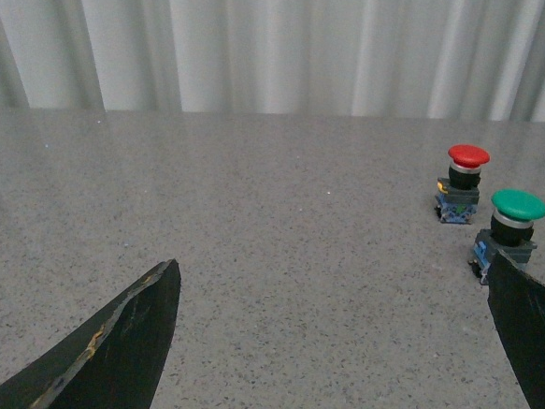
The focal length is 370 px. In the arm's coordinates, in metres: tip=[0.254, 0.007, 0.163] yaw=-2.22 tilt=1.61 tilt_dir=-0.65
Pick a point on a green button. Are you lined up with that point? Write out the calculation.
Green button: at (518, 206)
Spot straight below the gripper: below the image
Offset right in the image ≈ 0.159 m
Offset up in the image ≈ 0.155 m
Image right, in the arm's axes = (cos(yaw), sin(yaw)) = (cos(-2.22), sin(-2.22)) = (-0.605, -0.797)
Image up, in the arm's axes = (-sin(yaw), cos(yaw)) = (0.797, -0.605)
Move = offset right · image right + offset up · image up = 0.159 · (-0.605, -0.797) + 0.155 · (0.797, -0.605) = (0.027, -0.220) m
Target = tip + move = (0.254, 0.007) + (0.027, -0.220) = (0.281, -0.213) m
Length of the move = √(0.027² + (-0.220)²) = 0.222 m
Lined up (within 0.02 m)? 0.222 ≥ 0.02, so no
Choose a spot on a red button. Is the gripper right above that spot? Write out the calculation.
Red button: at (468, 156)
Spot straight below the gripper: below the image
Offset right in the image ≈ 0.159 m
Offset up in the image ≈ 0.242 m
Image right, in the arm's axes = (cos(yaw), sin(yaw)) = (cos(-2.22), sin(-2.22)) = (-0.605, -0.797)
Image up, in the arm's axes = (-sin(yaw), cos(yaw)) = (0.797, -0.605)
Move = offset right · image right + offset up · image up = 0.159 · (-0.605, -0.797) + 0.242 · (0.797, -0.605) = (0.097, -0.273) m
Target = tip + move = (0.254, 0.007) + (0.097, -0.273) = (0.351, -0.266) m
Length of the move = √(0.097² + (-0.273)²) = 0.290 m
Lined up (within 0.02 m)? 0.290 ≥ 0.02, so no
